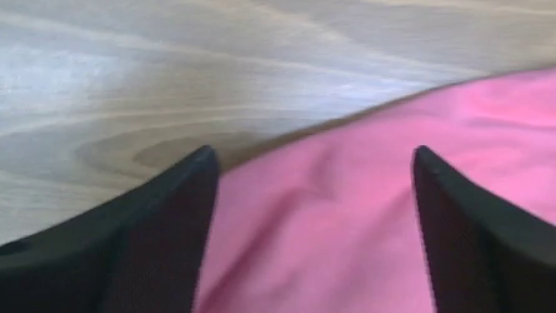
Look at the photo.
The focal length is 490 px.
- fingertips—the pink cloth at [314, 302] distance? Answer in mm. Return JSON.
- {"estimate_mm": 120}
